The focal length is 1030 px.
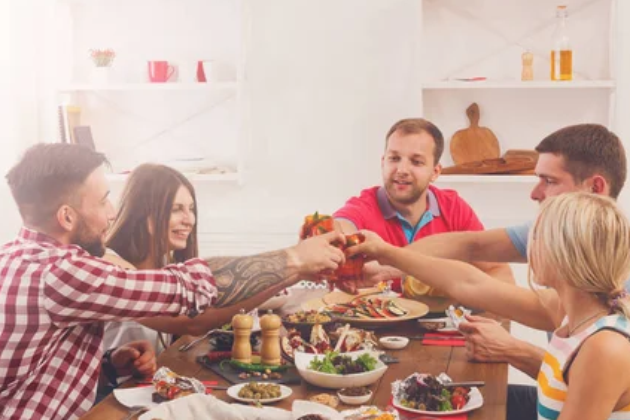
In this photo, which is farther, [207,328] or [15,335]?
[207,328]

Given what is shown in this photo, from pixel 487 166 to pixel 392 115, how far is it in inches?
17.7

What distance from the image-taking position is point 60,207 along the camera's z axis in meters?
2.22

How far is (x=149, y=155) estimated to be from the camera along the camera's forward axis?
439 centimetres

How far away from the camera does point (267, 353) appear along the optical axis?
7.66 ft

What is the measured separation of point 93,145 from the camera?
170 inches

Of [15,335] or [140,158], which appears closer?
[15,335]

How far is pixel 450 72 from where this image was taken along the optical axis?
4.14 m

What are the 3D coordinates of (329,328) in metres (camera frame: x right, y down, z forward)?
(0.04, 0.30, 2.62)

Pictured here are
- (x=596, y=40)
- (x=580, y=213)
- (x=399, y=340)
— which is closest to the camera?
(x=580, y=213)

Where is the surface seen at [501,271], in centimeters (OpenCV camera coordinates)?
(58, 19, 326)

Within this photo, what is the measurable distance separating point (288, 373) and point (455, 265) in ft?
1.95

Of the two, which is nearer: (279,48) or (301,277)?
(301,277)

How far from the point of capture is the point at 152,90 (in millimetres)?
4286

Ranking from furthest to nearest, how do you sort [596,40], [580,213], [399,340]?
[596,40] > [399,340] > [580,213]

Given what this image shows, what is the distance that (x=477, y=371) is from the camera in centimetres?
231

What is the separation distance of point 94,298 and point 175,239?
2.88 ft

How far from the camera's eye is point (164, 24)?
430 centimetres

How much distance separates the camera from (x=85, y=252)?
2206 mm

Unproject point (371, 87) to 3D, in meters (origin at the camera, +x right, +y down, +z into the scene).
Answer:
(0.23, -0.50, 4.21)

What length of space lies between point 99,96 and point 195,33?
0.50m

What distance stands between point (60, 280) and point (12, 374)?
9.4 inches

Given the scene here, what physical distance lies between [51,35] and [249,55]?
2.83ft
